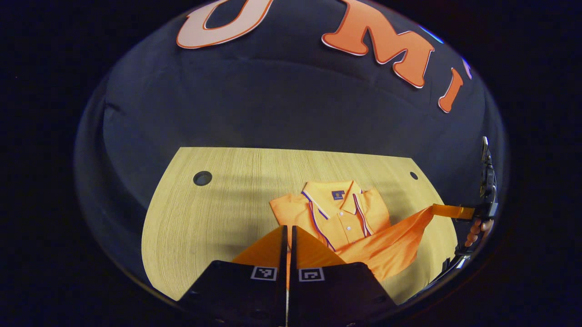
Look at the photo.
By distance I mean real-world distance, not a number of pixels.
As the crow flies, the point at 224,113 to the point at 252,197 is 10.3 inches.
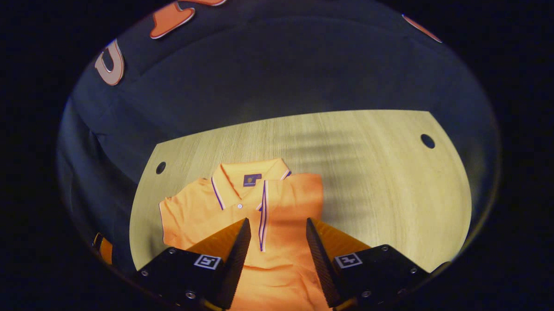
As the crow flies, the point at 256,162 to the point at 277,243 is 7.2 inches.
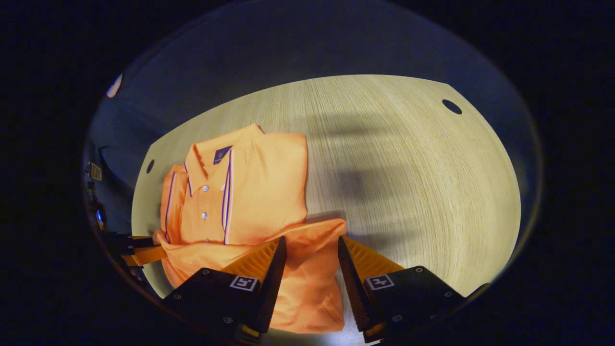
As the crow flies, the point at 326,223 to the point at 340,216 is 0.7 inches.
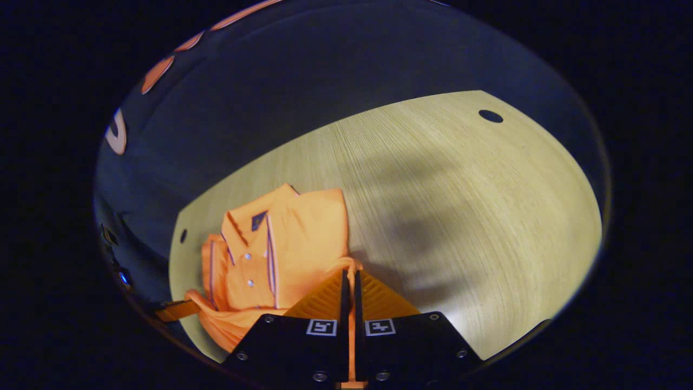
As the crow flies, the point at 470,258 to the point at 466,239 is 0.9 inches.
